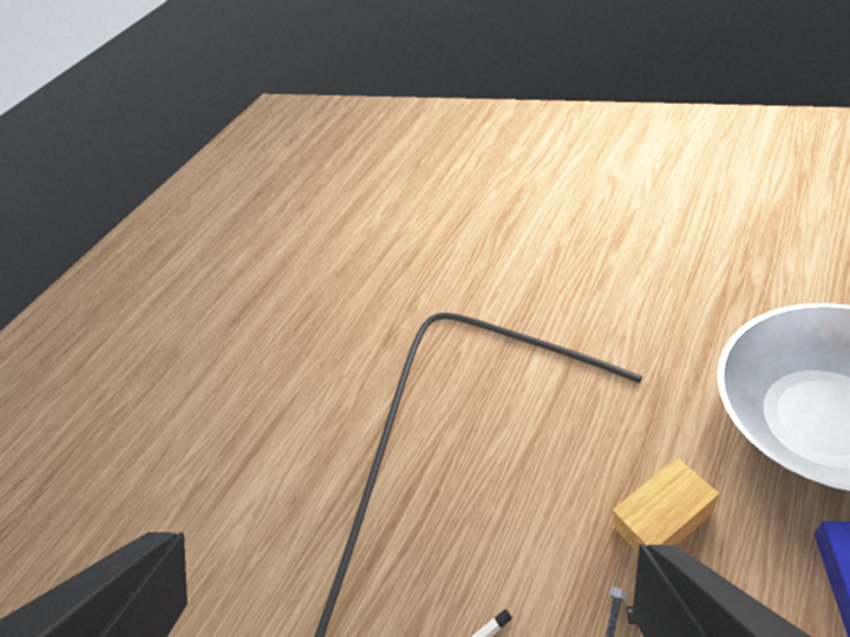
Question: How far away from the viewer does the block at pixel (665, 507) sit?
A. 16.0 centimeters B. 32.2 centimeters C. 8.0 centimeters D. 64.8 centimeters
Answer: B. 32.2 centimeters

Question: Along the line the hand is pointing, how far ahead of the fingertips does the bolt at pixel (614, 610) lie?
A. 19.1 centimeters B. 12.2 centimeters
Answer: A. 19.1 centimeters

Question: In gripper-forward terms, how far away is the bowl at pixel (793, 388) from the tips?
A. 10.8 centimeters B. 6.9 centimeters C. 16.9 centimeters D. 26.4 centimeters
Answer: D. 26.4 centimeters

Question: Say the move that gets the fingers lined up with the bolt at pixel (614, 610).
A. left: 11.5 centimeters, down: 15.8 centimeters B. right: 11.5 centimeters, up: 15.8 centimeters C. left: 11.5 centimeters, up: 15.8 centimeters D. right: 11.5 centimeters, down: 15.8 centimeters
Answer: D. right: 11.5 centimeters, down: 15.8 centimeters

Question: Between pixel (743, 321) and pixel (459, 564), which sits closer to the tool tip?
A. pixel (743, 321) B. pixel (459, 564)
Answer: B. pixel (459, 564)

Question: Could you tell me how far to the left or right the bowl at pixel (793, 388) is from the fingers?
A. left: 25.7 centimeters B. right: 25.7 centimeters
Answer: B. right: 25.7 centimeters

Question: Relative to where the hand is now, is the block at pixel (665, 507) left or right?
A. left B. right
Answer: B. right

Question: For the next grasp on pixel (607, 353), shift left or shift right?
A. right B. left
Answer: A. right

